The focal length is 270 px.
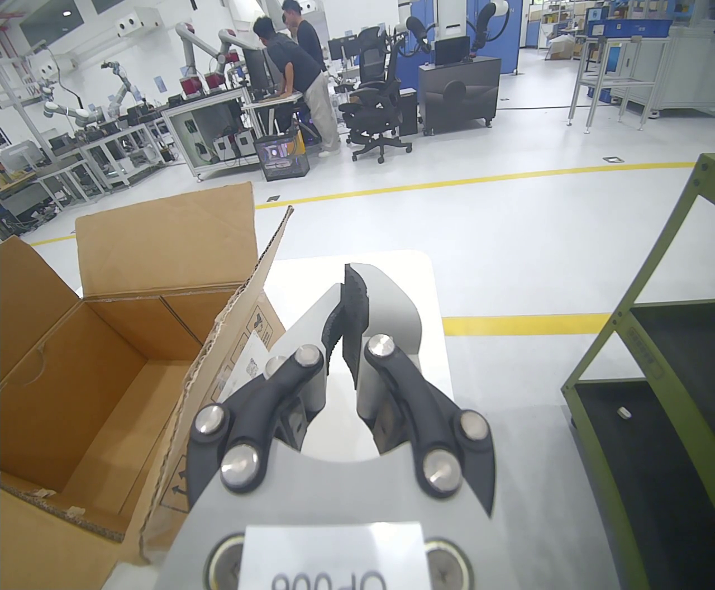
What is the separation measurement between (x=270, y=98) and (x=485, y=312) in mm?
2973

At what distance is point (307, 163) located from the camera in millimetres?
2903

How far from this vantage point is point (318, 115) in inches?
107.86

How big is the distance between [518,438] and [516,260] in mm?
936

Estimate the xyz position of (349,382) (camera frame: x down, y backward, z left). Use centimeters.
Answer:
(13.7, -37.7, -0.4)

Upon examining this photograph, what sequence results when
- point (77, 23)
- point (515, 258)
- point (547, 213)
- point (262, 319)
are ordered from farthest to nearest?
1. point (77, 23)
2. point (547, 213)
3. point (515, 258)
4. point (262, 319)

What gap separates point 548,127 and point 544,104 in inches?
36.71

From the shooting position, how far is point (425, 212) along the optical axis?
193.2 cm

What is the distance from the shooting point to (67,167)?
3333 millimetres

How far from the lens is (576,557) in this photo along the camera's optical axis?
0.573 m

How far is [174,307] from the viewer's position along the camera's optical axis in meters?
0.352

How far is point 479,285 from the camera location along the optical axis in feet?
4.345

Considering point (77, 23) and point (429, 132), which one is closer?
point (429, 132)

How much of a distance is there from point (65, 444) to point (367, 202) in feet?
6.970

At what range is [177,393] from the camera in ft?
1.369

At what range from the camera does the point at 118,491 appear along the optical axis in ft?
1.048

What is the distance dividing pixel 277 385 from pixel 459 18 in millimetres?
4040

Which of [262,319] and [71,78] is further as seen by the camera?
[71,78]

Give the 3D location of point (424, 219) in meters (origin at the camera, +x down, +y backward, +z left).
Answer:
(-0.459, -1.858, -0.540)

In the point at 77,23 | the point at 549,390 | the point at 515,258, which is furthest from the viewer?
the point at 77,23

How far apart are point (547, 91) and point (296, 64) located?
3.708 m

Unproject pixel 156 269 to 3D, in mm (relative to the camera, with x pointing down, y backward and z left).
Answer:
(-21, -341, 244)

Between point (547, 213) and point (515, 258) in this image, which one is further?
point (547, 213)
